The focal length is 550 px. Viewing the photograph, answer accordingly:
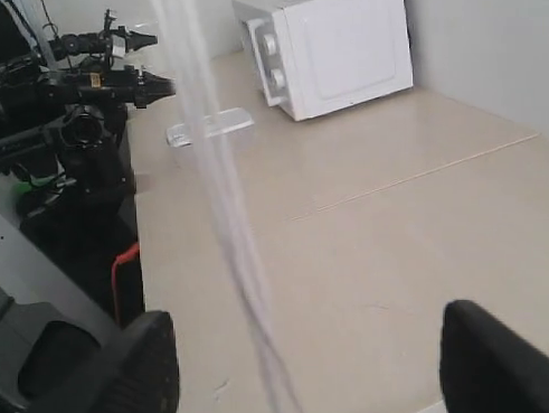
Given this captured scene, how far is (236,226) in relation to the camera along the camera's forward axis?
856mm

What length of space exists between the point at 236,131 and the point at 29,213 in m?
0.509

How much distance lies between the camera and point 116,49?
3.449 feet

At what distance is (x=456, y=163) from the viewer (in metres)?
0.907

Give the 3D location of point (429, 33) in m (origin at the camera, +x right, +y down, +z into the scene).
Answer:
(0.326, -0.364, 1.141)

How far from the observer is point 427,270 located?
0.686 metres

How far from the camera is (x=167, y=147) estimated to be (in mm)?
1279

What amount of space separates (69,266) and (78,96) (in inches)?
16.50

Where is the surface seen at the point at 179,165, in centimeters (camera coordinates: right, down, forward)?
(-19.8, -8.7, 116.3)

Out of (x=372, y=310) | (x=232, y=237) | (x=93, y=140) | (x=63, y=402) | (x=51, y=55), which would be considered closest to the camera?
(x=63, y=402)

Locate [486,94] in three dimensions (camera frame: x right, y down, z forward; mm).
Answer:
(400, -211, 1022)

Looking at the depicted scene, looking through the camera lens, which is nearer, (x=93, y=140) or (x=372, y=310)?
(x=372, y=310)

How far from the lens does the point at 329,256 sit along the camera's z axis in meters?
0.758

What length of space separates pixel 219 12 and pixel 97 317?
3.964 feet

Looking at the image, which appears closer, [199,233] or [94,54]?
[199,233]

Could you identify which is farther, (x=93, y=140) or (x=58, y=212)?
(x=58, y=212)

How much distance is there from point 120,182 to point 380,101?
589mm

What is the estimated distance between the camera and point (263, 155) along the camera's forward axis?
3.665 ft

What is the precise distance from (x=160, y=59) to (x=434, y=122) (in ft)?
4.094

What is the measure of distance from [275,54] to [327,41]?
111mm

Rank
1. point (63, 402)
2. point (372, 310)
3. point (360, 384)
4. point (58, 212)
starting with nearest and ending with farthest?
point (63, 402) < point (360, 384) < point (372, 310) < point (58, 212)

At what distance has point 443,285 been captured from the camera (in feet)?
2.151

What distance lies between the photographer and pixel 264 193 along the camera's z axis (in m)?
0.969
